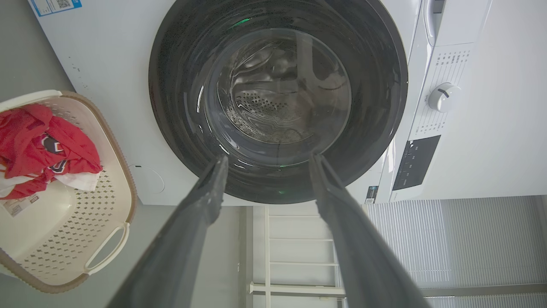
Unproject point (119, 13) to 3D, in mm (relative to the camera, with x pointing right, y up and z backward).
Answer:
(-275, 242, -368)

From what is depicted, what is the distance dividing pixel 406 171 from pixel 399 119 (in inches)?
7.66

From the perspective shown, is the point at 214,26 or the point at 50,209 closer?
the point at 214,26

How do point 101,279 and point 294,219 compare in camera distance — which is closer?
point 101,279

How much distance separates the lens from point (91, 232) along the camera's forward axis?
0.422 m

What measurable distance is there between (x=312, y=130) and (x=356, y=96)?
0.426 feet

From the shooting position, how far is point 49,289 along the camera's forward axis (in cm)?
28.2

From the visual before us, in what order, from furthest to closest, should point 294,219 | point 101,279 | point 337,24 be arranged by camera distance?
1. point 294,219
2. point 101,279
3. point 337,24

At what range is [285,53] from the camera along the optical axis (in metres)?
0.430

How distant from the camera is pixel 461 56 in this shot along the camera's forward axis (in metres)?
0.385

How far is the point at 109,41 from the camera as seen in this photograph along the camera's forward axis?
1.292ft

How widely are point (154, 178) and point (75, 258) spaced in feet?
0.812

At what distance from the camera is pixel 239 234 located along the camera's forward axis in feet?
5.987

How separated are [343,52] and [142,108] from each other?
437 mm

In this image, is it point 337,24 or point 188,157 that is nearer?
point 337,24

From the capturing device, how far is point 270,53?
43.3 centimetres

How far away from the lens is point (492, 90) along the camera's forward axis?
0.442 m

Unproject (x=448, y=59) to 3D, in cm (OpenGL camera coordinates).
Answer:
(33.6, 16.7, -38.6)

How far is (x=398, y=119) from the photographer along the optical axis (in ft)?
1.332

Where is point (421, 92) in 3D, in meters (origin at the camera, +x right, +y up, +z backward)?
(0.303, 0.111, -0.419)

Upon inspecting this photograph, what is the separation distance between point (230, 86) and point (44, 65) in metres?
0.383

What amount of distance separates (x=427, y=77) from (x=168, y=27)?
48.8 cm

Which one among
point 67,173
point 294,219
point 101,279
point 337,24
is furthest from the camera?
point 294,219
